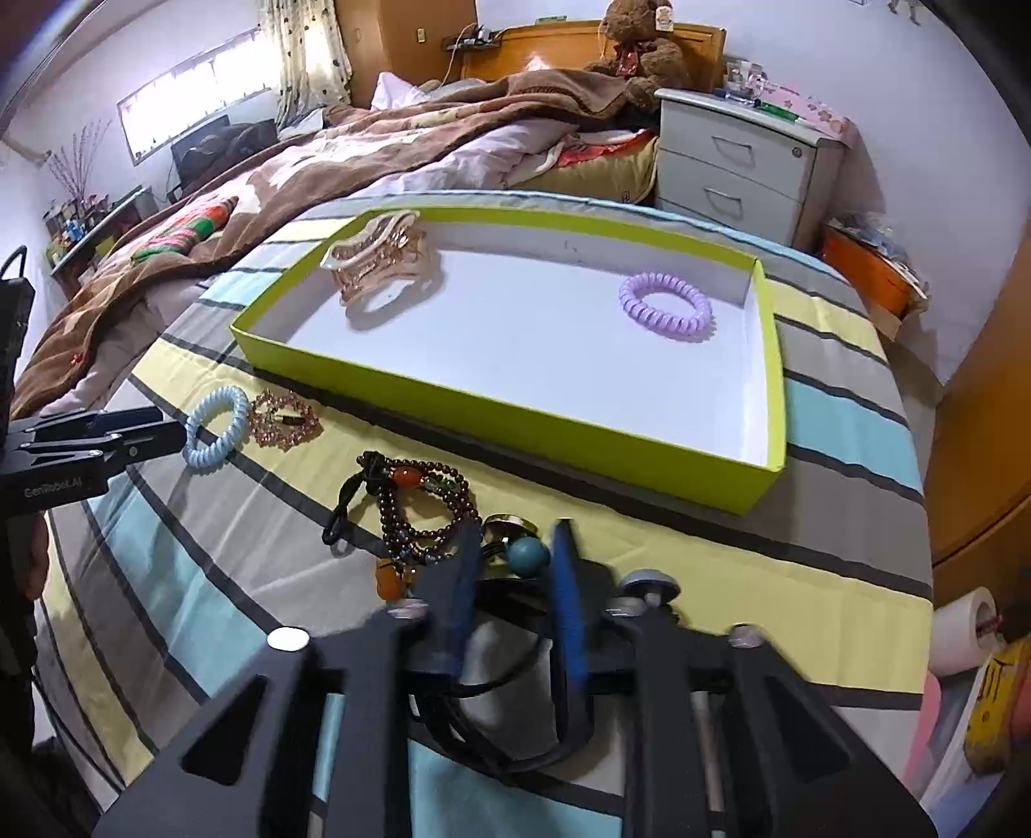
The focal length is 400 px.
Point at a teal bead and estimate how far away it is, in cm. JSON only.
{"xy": [528, 554], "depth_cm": 11.8}
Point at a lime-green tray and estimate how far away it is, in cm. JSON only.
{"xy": [732, 484], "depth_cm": 12.0}
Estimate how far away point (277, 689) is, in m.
0.049
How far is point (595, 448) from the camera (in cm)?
13.3
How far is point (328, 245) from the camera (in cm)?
23.7
